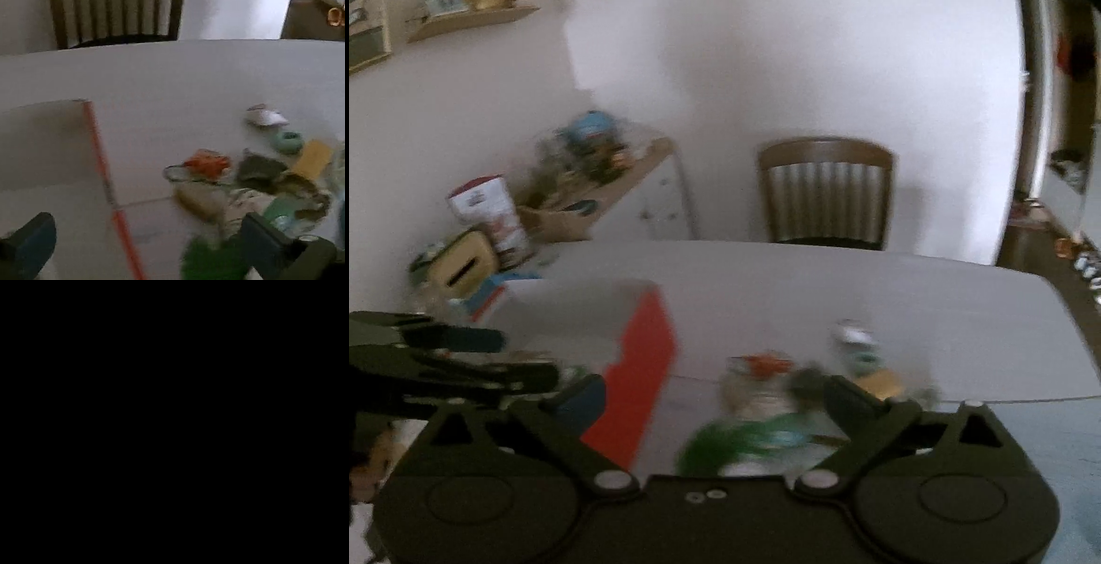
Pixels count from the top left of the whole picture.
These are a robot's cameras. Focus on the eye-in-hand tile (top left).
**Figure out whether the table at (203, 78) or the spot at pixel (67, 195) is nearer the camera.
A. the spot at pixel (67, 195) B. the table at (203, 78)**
A

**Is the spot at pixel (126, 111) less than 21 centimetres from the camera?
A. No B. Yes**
A

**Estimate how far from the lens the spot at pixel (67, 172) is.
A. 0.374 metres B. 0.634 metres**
A

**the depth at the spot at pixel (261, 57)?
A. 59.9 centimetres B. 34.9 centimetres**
A

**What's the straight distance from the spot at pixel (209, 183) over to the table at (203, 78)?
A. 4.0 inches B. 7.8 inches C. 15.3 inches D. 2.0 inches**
B

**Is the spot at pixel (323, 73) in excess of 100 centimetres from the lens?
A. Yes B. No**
B

